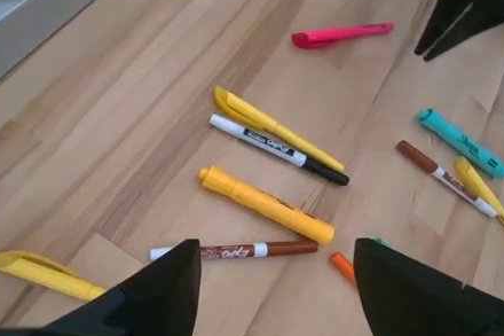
Input: If a horizontal line swept up the image from its bottom edge, which would it touch first, the brown marker at (260, 249) or the pink marker at (316, 39)?
Output: the brown marker
Input: To have a horizontal scan of the image reach the pen at (227, 126) before the pink marker at (316, 39), should it begin at the right or left edge?
Output: left
Input: If a scanner moves across this frame left to right, which of the pink marker at (316, 39) or the pen at (227, 126) gets scanned earlier?
Output: the pen
